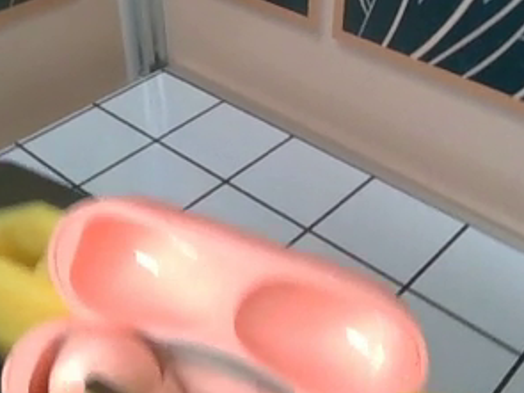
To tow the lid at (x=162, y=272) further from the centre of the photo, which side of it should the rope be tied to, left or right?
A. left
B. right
A.

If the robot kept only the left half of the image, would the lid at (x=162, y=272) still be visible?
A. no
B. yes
B.

